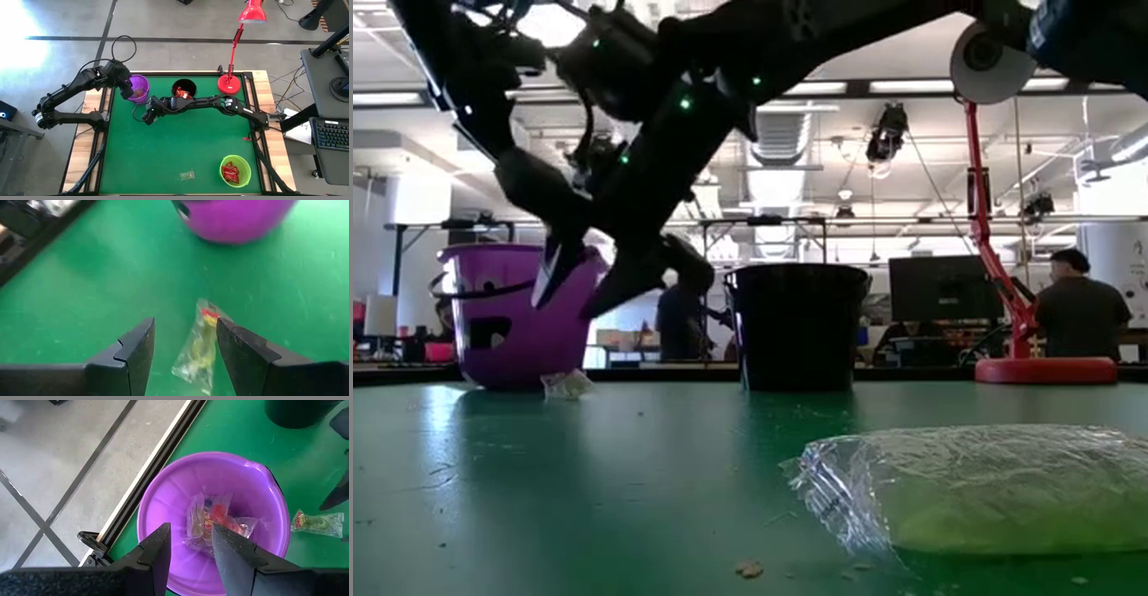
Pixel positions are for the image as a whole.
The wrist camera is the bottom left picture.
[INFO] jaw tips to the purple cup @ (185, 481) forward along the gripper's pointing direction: 6.0 inches
